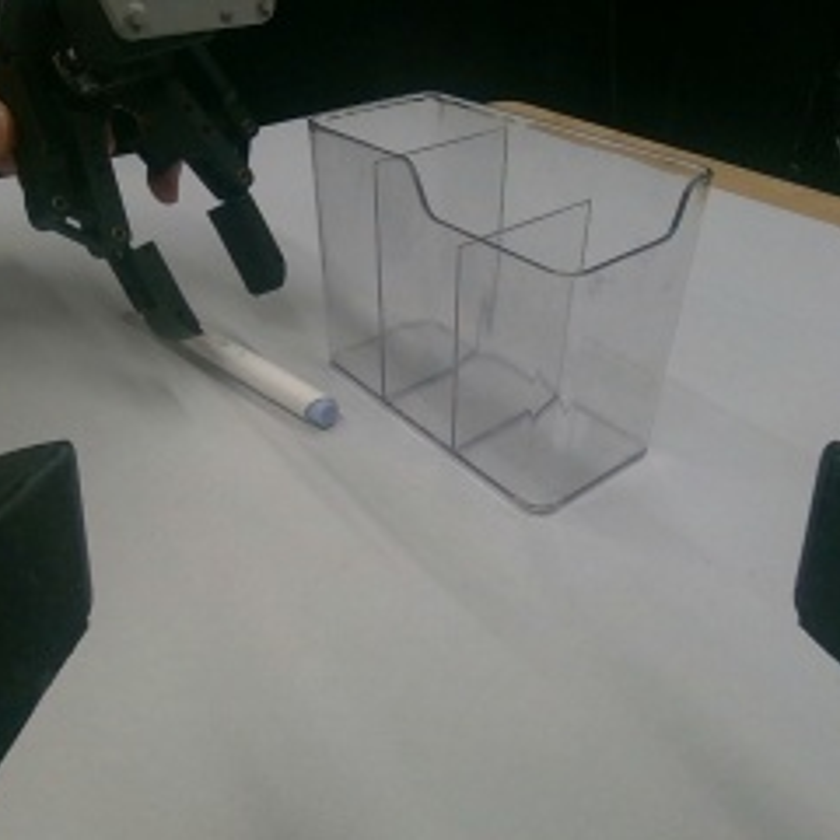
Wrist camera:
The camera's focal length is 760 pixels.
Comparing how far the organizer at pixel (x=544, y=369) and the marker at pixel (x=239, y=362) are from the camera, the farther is the marker.
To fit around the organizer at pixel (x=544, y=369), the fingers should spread 129mm.
